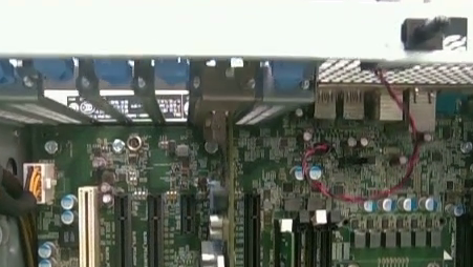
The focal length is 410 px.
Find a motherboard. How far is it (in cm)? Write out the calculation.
Position in the image: (339, 245)
Endpoints: (37, 232), (459, 236)
Span in pixels = sqrt((459 - 37)^2 + (236 - 232)^2) = 422 px
Real span ≈ 27.7 cm
Depth = focal length * real span / span in pixels = 410 * 27.7 / 422 = 26.9 cm
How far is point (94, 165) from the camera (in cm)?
24.9
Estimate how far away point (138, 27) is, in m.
0.110
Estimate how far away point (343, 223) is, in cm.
27.0
